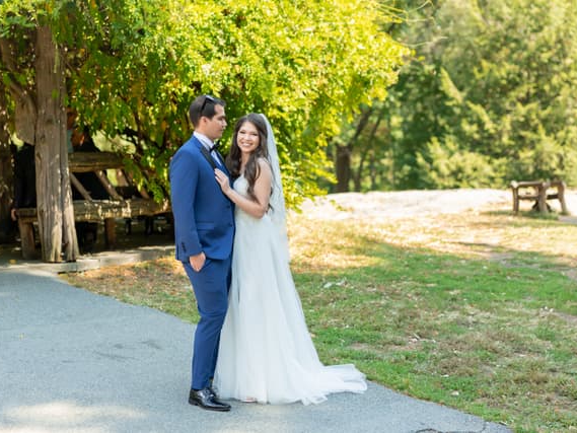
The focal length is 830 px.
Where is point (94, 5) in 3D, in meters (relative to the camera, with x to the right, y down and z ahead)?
(-2.33, -2.54, 10.01)

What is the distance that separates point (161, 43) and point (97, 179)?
3.93 m

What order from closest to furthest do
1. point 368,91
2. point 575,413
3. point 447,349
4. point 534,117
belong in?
point 575,413
point 447,349
point 368,91
point 534,117

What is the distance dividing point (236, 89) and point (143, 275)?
2.88 meters

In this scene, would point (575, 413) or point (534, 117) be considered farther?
point (534, 117)

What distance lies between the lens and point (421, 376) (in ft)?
21.3

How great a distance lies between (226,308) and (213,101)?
54.2 inches

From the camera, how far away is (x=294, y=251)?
13586mm

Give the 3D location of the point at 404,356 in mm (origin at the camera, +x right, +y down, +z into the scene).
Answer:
(991, 1200, 7098)

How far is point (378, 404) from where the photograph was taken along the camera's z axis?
5.69m

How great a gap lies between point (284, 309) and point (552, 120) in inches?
1034

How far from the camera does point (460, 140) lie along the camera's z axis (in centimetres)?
3153

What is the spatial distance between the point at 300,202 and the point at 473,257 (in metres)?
2.96

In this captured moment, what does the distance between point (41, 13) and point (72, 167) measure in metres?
3.40

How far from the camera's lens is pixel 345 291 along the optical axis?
1025cm

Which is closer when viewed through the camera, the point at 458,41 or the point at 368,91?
the point at 368,91

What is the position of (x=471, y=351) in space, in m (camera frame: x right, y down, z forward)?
(1.62, 1.19, 7.32)

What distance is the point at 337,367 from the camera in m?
6.34

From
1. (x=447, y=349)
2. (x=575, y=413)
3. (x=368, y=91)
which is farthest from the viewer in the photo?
(x=368, y=91)

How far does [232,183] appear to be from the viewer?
5706 millimetres

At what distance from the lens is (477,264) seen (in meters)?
12.6

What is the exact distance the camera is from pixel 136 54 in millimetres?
10320

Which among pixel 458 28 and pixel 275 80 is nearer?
pixel 275 80
